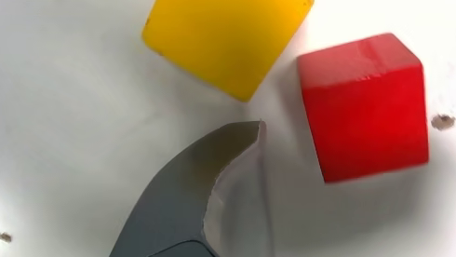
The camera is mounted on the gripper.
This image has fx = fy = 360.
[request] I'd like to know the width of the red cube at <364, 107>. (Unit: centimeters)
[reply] Around 3.9 cm across.
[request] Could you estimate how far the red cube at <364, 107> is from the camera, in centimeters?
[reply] 12.0 cm or so.
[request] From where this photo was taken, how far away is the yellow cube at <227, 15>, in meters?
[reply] About 0.108 m from the camera.
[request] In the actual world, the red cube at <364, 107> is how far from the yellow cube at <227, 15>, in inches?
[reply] Close to 2.1 in.
